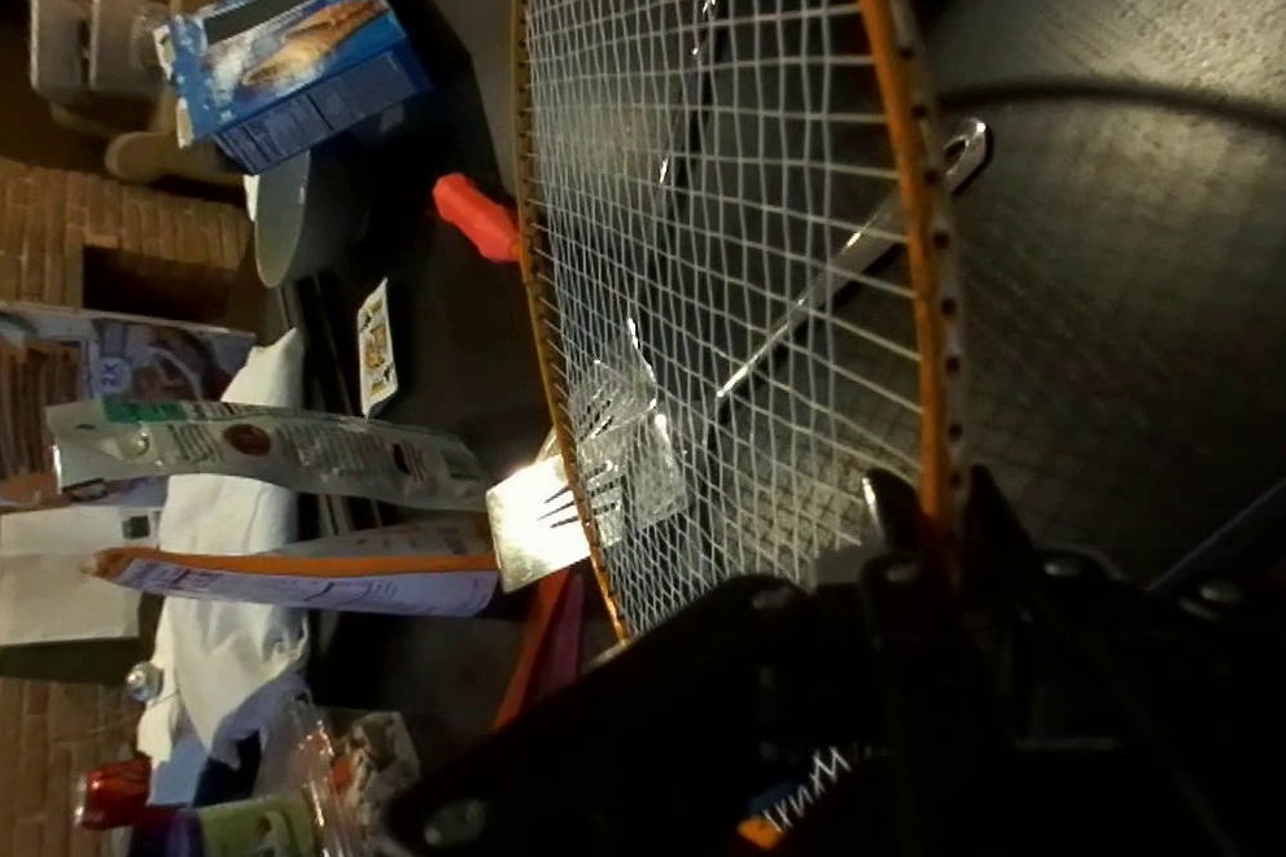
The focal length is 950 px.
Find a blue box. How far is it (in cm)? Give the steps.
Pixel: (296, 56)
Edges: (178, 117), (393, 11)
Apparent size = √((393 − 178)² + (117 − 11)²) = 240 px
Actual size ≈ 17.0 cm
Depth = focal length × actual size ÷ apparent size = 950 × 17.0 ÷ 240 = 67.3 cm
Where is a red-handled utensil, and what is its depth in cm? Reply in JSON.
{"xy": [477, 214], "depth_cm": 57.8}
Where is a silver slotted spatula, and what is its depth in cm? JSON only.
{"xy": [534, 527], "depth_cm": 45.4}
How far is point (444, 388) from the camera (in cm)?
66.1
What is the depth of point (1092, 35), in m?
0.280
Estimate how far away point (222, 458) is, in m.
0.480
